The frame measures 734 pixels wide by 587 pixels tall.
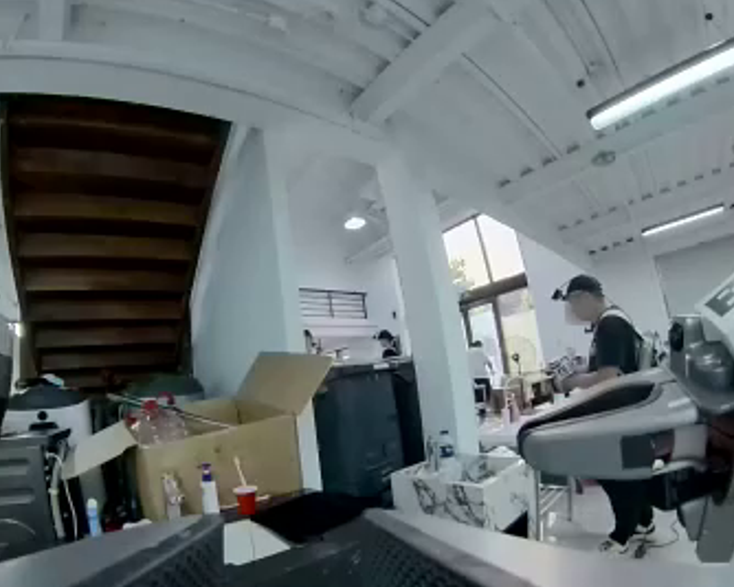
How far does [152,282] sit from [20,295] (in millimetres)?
931

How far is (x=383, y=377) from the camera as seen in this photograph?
6.123 ft

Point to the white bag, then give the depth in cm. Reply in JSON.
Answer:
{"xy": [249, 544], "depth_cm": 74.3}

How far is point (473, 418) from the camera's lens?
1.843 meters

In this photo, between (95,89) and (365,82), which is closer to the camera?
(95,89)

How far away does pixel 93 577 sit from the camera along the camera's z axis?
40mm

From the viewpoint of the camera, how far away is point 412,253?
6.775 ft

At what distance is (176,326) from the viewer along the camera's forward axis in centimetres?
246.5

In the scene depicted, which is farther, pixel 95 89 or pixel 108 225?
pixel 108 225

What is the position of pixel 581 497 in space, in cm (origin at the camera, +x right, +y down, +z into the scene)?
(185.6, 157.2, 227.9)

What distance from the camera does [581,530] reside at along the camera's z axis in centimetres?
183.0

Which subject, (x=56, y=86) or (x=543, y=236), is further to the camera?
(x=543, y=236)

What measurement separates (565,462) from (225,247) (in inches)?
89.87

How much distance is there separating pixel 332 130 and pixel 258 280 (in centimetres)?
97.8

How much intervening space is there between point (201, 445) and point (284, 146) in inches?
64.39

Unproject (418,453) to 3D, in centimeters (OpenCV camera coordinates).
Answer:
(34.4, 96.2, 189.2)

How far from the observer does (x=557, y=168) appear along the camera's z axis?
118.95 inches

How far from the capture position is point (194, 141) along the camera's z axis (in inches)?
67.56
